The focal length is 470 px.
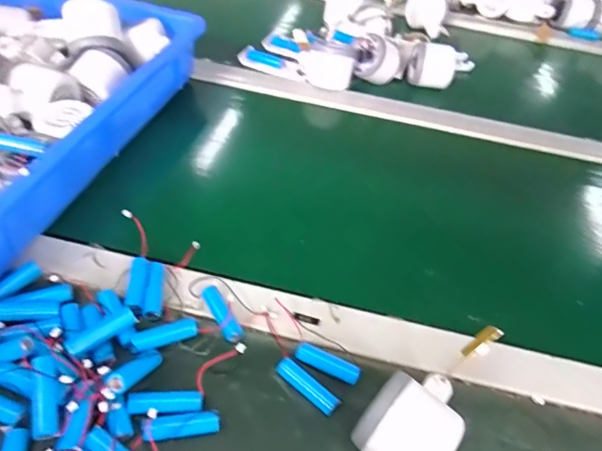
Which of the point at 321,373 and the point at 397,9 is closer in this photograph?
the point at 321,373

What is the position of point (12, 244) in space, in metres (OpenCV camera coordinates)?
(-0.228, 0.015, 0.374)

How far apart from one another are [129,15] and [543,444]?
1.959 feet

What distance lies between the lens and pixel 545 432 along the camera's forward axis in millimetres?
357

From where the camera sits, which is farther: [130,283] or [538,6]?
[538,6]

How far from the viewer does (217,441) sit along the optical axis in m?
0.334

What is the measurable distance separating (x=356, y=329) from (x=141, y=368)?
0.572 feet

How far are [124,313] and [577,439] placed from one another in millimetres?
353

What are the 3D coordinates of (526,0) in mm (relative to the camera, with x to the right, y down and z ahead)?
(394, -393, 827)

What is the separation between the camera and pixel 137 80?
471mm

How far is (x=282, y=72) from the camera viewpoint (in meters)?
0.664

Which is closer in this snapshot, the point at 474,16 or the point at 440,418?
the point at 440,418

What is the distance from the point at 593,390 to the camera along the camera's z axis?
38.4 centimetres

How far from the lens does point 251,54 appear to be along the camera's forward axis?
67.6 centimetres

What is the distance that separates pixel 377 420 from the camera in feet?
1.002

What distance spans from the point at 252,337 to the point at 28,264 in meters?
0.193

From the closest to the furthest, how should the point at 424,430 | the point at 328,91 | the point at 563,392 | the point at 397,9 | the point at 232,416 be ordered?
the point at 424,430
the point at 232,416
the point at 563,392
the point at 328,91
the point at 397,9

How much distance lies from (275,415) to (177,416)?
2.80 inches

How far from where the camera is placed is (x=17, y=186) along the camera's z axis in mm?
362

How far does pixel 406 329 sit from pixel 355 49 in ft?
1.323

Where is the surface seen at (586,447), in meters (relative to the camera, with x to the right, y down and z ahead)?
(0.213, 0.165, 0.353)

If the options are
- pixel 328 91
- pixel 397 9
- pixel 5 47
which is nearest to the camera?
pixel 5 47

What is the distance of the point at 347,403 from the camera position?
0.354m
